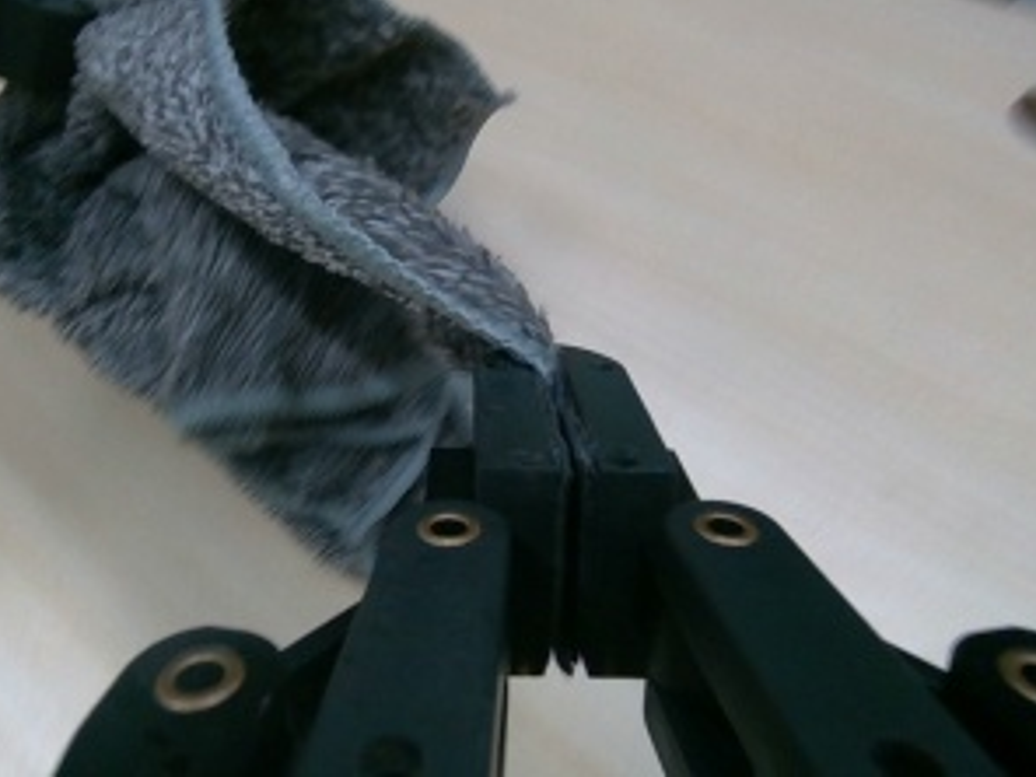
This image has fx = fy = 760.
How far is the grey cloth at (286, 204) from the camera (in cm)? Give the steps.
Physical size ≈ 11.4 cm
Edges: (137, 389), (431, 28)
Size in pixels = √((431 − 137)² + (389 − 28)²) = 466 px
Depth = focal length × physical size ÷ size in pixels = 760 × 11.4 ÷ 466 = 18.6 cm
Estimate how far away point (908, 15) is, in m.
0.37
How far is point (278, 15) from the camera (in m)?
0.18
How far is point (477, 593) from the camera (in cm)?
6.3
